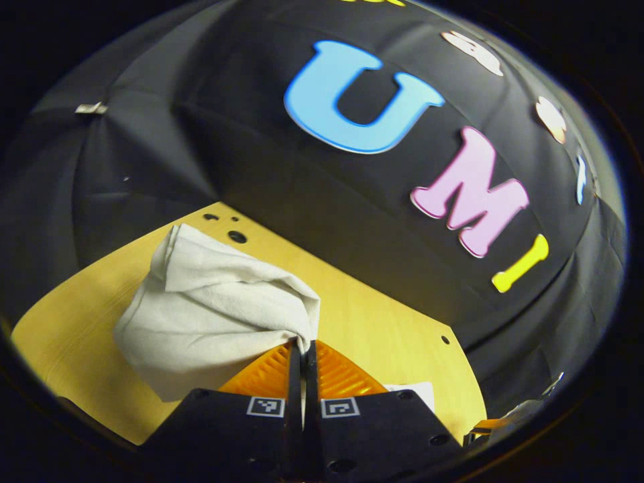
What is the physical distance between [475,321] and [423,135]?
0.806 metres

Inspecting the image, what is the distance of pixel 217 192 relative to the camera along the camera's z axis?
24.02 inches

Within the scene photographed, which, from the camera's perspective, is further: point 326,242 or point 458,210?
point 326,242

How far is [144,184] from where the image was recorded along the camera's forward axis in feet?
1.482

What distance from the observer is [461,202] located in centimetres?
42.7

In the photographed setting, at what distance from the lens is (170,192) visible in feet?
1.728

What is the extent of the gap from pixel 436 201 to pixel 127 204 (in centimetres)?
83.6

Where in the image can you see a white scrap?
(426, 393)

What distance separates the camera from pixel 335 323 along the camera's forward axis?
440 millimetres

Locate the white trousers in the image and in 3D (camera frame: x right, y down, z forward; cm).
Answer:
[211, 308], at (-7.0, 4.9, 11.8)

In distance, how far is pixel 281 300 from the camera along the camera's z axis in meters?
0.137

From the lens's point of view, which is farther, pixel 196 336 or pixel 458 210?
pixel 458 210

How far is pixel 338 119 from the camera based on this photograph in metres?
0.382

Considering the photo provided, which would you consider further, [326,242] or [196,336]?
[326,242]

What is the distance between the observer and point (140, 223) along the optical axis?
0.484 meters

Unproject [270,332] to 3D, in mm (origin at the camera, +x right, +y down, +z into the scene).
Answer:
(-32, 65, 121)

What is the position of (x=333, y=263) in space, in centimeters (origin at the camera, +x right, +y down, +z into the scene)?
(3.7, 7.8, 65.5)

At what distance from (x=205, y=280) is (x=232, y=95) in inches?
20.67

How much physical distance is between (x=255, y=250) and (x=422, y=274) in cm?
47.6

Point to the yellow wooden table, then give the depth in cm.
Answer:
[386, 335], 48.7 cm
